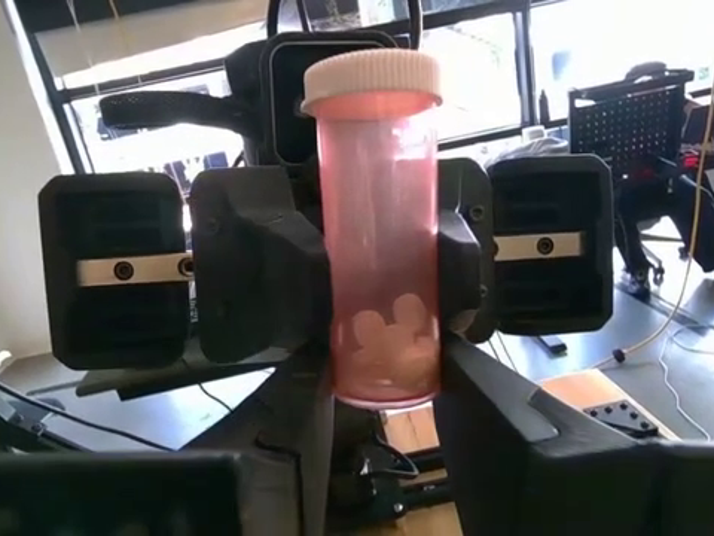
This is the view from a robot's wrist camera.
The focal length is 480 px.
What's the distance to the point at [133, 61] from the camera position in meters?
3.222 meters
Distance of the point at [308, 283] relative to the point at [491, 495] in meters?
0.051 meters
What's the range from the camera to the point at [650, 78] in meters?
2.001 meters
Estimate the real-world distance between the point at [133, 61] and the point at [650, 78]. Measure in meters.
3.059 meters
